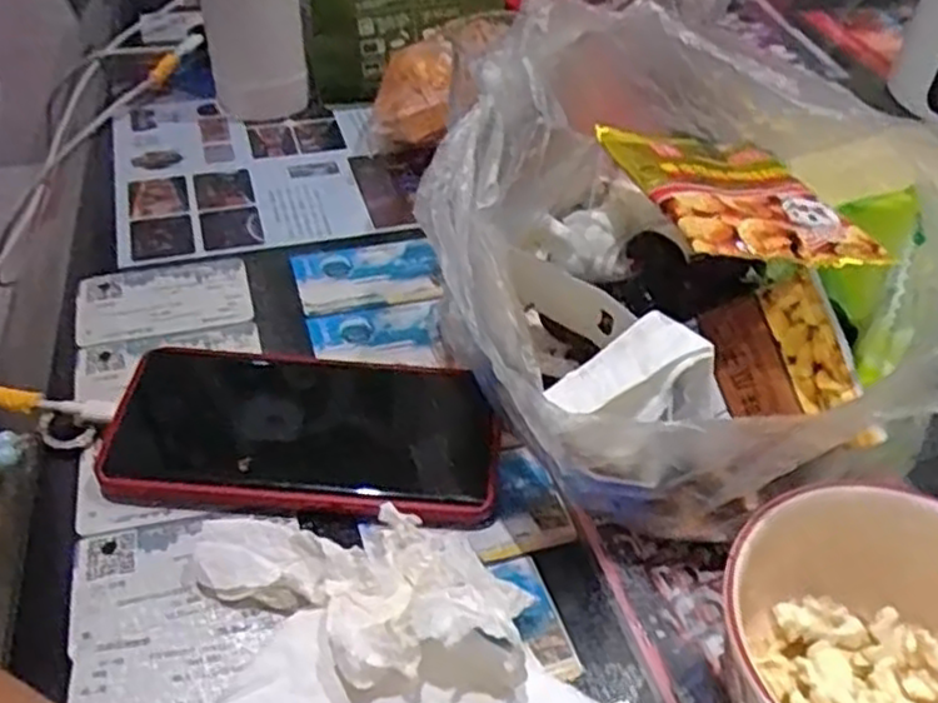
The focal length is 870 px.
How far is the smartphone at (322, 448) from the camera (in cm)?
38.5
